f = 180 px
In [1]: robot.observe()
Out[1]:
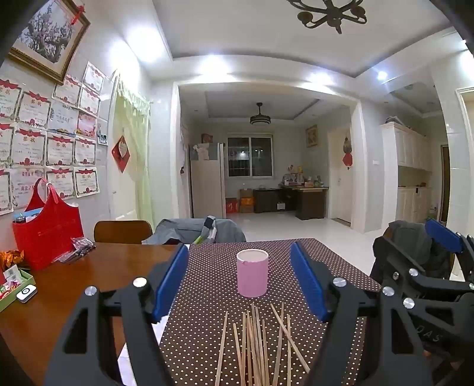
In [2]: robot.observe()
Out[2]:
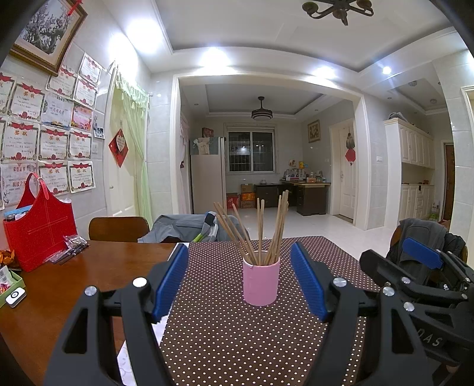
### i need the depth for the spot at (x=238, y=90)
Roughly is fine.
3.1 m

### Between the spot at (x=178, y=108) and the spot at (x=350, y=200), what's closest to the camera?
The spot at (x=178, y=108)

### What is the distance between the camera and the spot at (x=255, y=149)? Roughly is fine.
4.9 m

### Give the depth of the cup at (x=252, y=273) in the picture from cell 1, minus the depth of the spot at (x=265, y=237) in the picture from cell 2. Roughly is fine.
-2.2 m

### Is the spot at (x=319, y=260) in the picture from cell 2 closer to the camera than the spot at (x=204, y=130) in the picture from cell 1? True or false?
True

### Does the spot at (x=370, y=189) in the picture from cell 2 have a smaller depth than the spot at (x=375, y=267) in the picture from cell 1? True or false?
False

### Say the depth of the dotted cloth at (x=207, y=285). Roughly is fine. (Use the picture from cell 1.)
0.5 m

